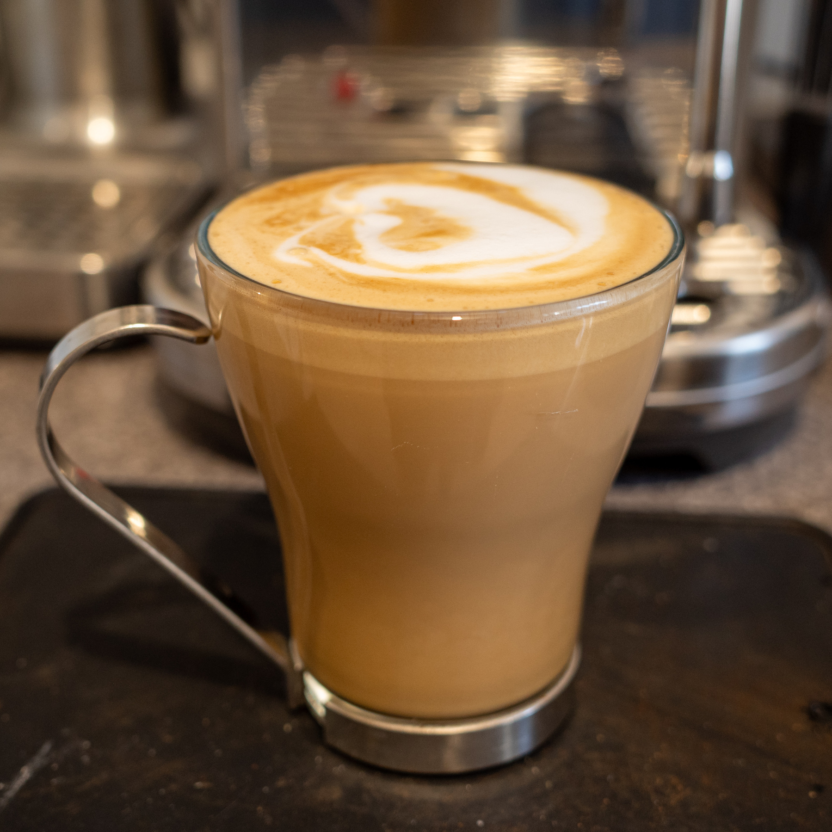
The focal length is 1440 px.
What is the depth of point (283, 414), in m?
0.245
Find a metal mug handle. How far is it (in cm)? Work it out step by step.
Pixel: (117, 505)
Endpoints: (74, 329), (290, 705)
Size in pixels = sqrt((290 - 74)**2 + (705 - 329)**2) = 434 px
Real size ~ 7.9 cm
Distance from the camera = focal length * real size / size in pixels = 1440 * 7.9 / 434 = 26.2 cm
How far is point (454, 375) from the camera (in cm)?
22.8
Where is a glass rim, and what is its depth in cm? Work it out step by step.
Pixel: (456, 315)
Endpoints: (196, 249), (672, 262)
Size in pixels = sqrt((672 - 196)**2 + (262 - 249)**2) = 476 px
Real size ~ 7.9 cm
Distance from the camera = focal length * real size / size in pixels = 1440 * 7.9 / 476 = 23.9 cm
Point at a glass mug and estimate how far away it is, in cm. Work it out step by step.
Pixel: (417, 494)
Endpoints: (213, 215), (563, 719)
Size in pixels = sqrt((563 - 213)**2 + (719 - 215)**2) = 614 px
Real size ~ 10.6 cm
Distance from the camera = focal length * real size / size in pixels = 1440 * 10.6 / 614 = 24.9 cm
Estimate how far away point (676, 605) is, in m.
0.315
